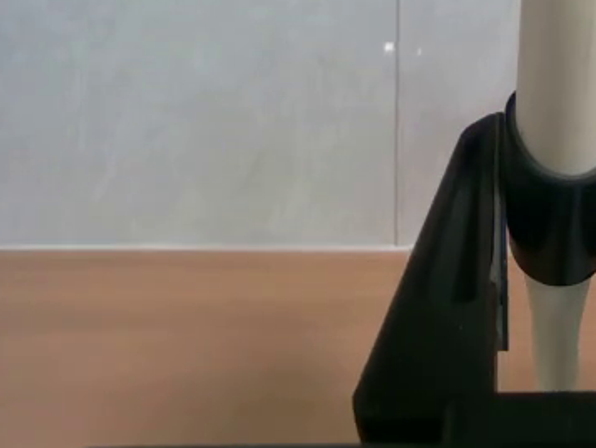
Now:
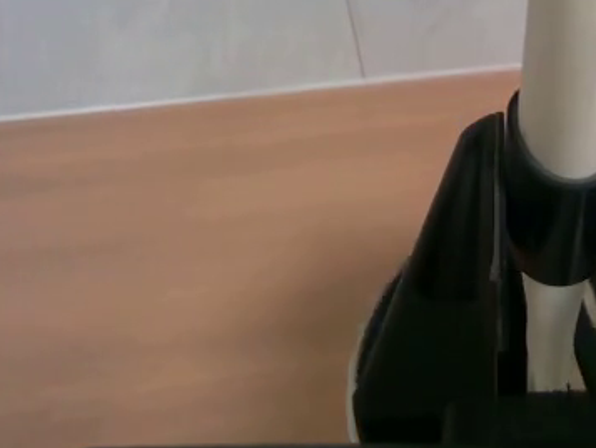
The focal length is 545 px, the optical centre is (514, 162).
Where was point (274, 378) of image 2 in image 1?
out of view
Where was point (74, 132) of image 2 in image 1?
[141, 270]
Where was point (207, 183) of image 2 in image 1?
[256, 336]
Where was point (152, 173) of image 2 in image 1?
[207, 320]
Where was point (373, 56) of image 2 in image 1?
[407, 227]
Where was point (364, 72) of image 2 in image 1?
[397, 240]
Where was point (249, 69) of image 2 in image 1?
[298, 226]
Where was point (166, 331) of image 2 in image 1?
out of view
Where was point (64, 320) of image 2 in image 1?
out of view
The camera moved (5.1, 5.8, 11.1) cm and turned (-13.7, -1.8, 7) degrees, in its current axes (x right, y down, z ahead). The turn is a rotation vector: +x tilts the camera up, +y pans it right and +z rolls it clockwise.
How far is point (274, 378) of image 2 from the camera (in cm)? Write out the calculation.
Same point in image 1: out of view, so can't triangulate
Estimated depth ≈ 38.4 cm
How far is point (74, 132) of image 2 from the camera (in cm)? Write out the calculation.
Same point in image 1: (141, 270)
Lens distortion: too large to triangulate
Estimated depth ≈ 58.2 cm
